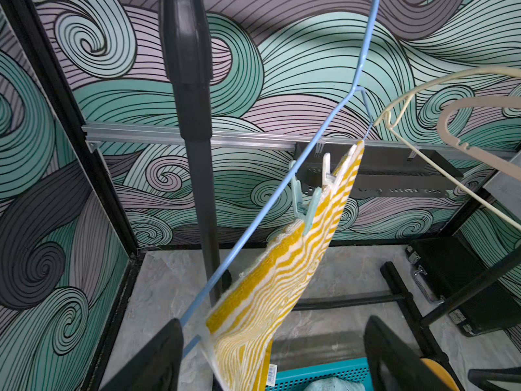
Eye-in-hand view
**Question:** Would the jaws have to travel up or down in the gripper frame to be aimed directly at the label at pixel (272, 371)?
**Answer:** down

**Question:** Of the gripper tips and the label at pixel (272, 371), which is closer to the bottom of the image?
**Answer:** the label at pixel (272, 371)

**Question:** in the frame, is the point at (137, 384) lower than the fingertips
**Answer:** yes

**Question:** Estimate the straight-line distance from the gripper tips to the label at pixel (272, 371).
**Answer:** 44 centimetres

